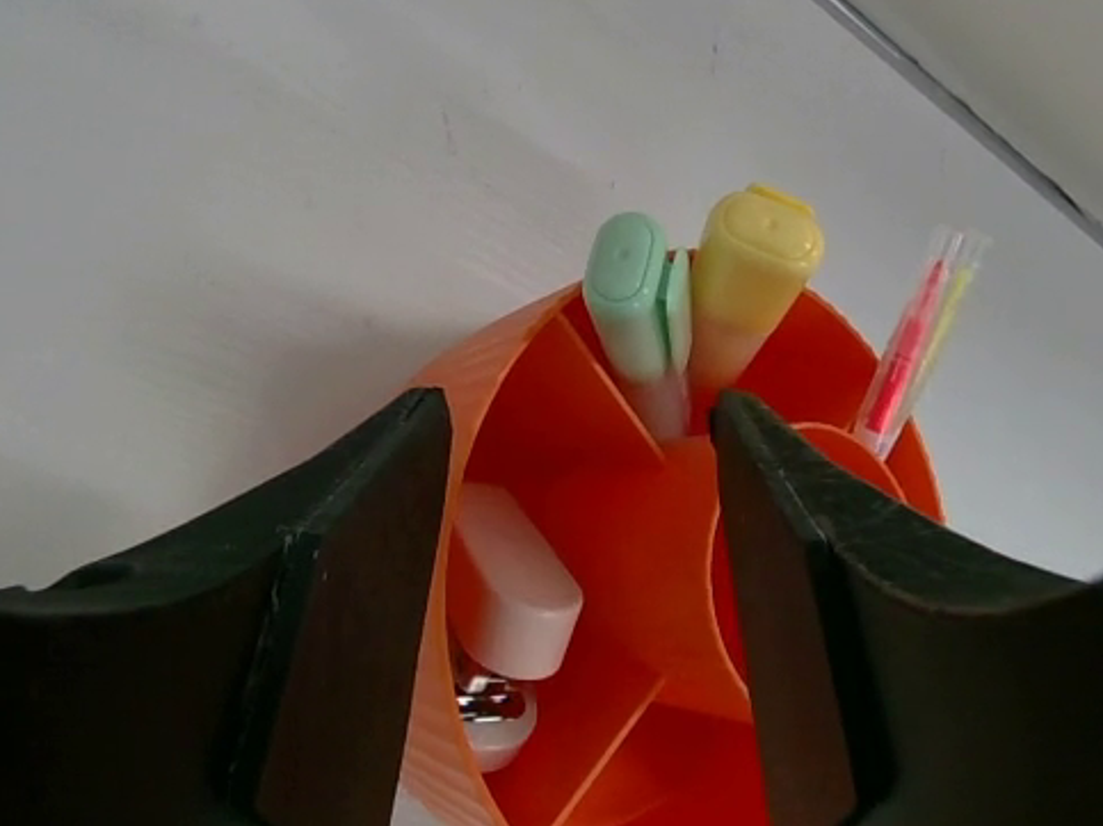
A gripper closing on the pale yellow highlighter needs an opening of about 2.1 centimetres.
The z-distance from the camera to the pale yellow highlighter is 17.8 centimetres.
